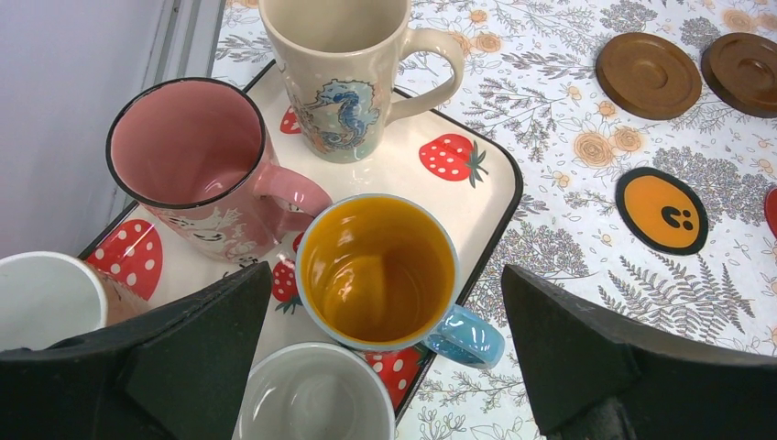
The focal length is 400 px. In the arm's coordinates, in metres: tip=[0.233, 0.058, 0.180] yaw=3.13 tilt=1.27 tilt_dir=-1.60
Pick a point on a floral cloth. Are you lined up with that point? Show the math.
Floral cloth: at (530, 100)
Where the gripper would land if lowered straight down: (373, 332)
Gap right in the image ≈ 0.155 m
Gap up in the image ≈ 0.233 m
Image right, in the arm's axes = (cos(yaw), sin(yaw)) = (cos(3.13), sin(3.13)) = (-1.000, 0.012)
Image up, in the arm's axes = (-sin(yaw), cos(yaw)) = (-0.012, -1.000)
Move = gap right × image right + gap up × image up = 0.155 × (-1.000, 0.012) + 0.233 × (-0.012, -1.000) = (-0.158, -0.231) m
Target = tip + move = (0.233, 0.058) + (-0.158, -0.231) = (0.075, -0.173) m
Distance to move = √((-0.158)² + (-0.231)²) = 0.280 m
Lined up (within 0.02 m)? 0.280 ≥ 0.02, so no
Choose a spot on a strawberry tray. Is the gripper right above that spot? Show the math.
Strawberry tray: at (138, 249)
Where the gripper would land if lowered straight down: (373, 332)
Gap right in the image ≈ -0.188 m
Gap up in the image ≈ 0.061 m
Image right, in the arm's axes = (cos(yaw), sin(yaw)) = (cos(3.13), sin(3.13)) = (-1.000, 0.012)
Image up, in the arm's axes = (-sin(yaw), cos(yaw)) = (-0.012, -1.000)
Move = gap right × image right + gap up × image up = -0.188 × (-1.000, 0.012) + 0.061 × (-0.012, -1.000) = (0.187, -0.063) m
Target = tip + move = (0.233, 0.058) + (0.187, -0.063) = (0.420, -0.005) m
Distance to move = √(0.187² + (-0.063)²) = 0.197 m
Lined up (within 0.02 m)? 0.197 ≥ 0.02, so no
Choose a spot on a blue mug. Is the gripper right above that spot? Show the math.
Blue mug: at (378, 280)
Where the gripper would land if lowered straight down: (373, 332)
Gap right in the image ≈ 0.004 m
Gap up in the image ≈ 0.040 m
Image right, in the arm's axes = (cos(yaw), sin(yaw)) = (cos(3.13), sin(3.13)) = (-1.000, 0.012)
Image up, in the arm's axes = (-sin(yaw), cos(yaw)) = (-0.012, -1.000)
Move = gap right × image right + gap up × image up = 0.004 × (-1.000, 0.012) + 0.040 × (-0.012, -1.000) = (-0.004, -0.040) m
Target = tip + move = (0.233, 0.058) + (-0.004, -0.040) = (0.229, 0.018) m
Distance to move = √((-0.004)² + (-0.040)²) = 0.040 m
Lined up (within 0.02 m)? 0.040 ≥ 0.02, so no
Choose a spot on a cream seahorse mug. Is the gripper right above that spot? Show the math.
Cream seahorse mug: at (341, 40)
Where the gripper would land if lowered straight down: (373, 332)
Gap right in the image ≈ -0.031 m
Gap up in the image ≈ 0.211 m
Image right, in the arm's axes = (cos(yaw), sin(yaw)) = (cos(3.13), sin(3.13)) = (-1.000, 0.012)
Image up, in the arm's axes = (-sin(yaw), cos(yaw)) = (-0.012, -1.000)
Move = gap right × image right + gap up × image up = -0.031 × (-1.000, 0.012) + 0.211 × (-0.012, -1.000) = (0.028, -0.211) m
Target = tip + move = (0.233, 0.058) + (0.028, -0.211) = (0.261, -0.153) m
Distance to move = √(0.028² + (-0.211)²) = 0.213 m
Lined up (within 0.02 m)? 0.213 ≥ 0.02, so no
